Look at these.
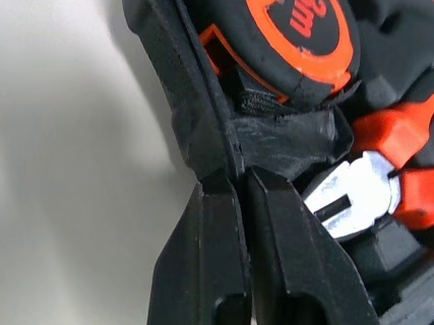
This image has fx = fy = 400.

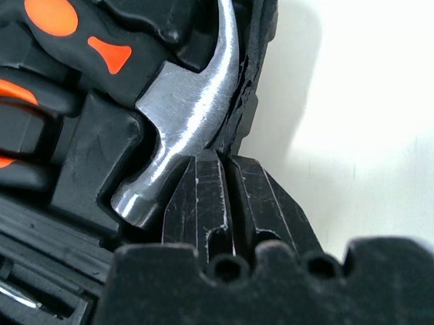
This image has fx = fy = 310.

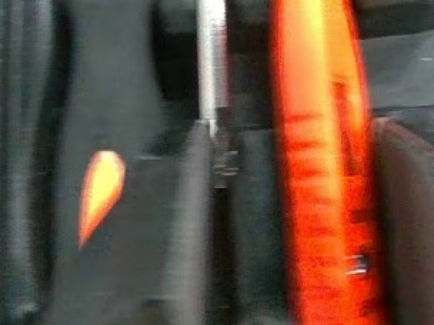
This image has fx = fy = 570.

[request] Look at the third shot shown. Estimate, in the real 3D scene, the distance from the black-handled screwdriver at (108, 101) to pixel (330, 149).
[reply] roughly 42 millimeters
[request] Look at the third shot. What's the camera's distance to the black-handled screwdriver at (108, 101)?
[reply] roughly 106 millimeters
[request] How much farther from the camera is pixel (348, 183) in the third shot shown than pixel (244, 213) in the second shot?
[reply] 26 millimeters
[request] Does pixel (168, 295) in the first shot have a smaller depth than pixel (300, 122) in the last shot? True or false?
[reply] true
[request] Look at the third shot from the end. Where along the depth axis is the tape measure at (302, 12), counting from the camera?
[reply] roughly 121 millimeters
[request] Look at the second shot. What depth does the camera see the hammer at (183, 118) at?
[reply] roughly 115 millimeters
